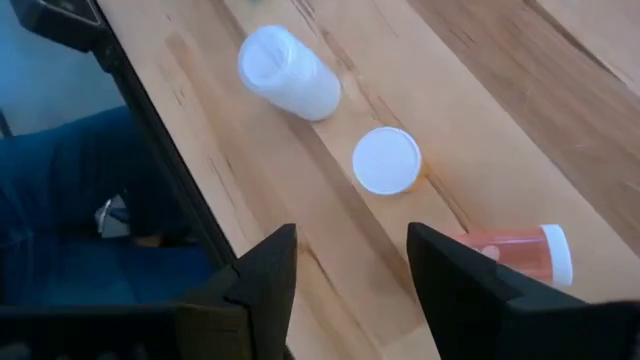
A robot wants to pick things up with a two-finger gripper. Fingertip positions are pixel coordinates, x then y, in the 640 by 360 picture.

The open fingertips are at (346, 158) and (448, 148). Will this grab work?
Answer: Yes

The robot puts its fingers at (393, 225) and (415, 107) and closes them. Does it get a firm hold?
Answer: Yes

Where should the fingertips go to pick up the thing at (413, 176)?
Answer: [[374, 211], [417, 118]]

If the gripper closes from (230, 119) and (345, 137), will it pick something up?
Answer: No

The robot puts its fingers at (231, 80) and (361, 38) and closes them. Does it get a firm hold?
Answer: Yes

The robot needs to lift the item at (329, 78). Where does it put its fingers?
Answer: [[268, 122], [323, 35]]

